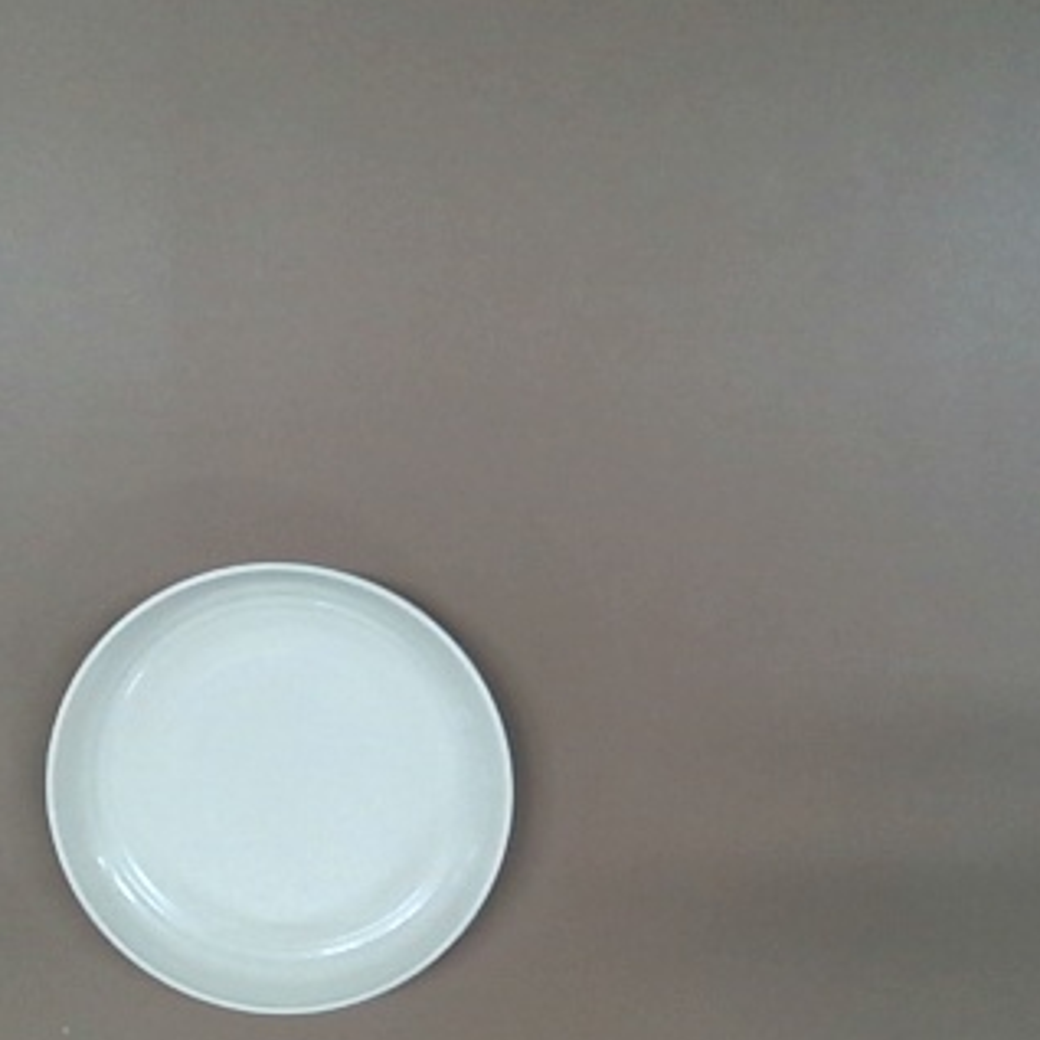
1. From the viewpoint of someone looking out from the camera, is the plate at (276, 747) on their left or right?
left
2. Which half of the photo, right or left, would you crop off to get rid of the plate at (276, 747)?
left
